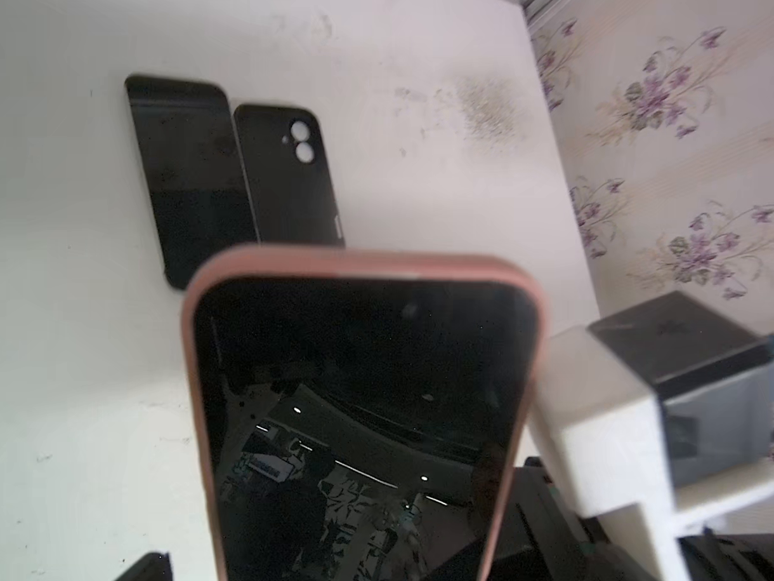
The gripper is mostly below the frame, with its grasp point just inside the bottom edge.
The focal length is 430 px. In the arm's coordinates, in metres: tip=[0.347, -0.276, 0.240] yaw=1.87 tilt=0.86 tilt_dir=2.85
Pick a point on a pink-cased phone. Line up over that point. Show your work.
Pink-cased phone: pixel (267, 262)
Where the gripper would land: (337, 556)
Offset right in the picture ~ -0.033 m
Offset up in the picture ~ 0.057 m
Picture right, in the arm's axes = (cos(yaw), sin(yaw)) = (cos(1.87), sin(1.87)) = (-0.295, 0.956)
Picture up, in the arm's axes = (-sin(yaw), cos(yaw)) = (-0.956, -0.295)
Move = offset right * picture right + offset up * picture up = -0.033 * (-0.295, 0.956) + 0.057 * (-0.956, -0.295) = (-0.045, -0.048) m
Target = tip + move = (0.347, -0.276) + (-0.045, -0.048) = (0.302, -0.324) m
Distance to move = sqrt((-0.045)**2 + (-0.048)**2) = 0.066 m
Lined up to begin with (within 0.02 m)? 0.066 >= 0.02, so no
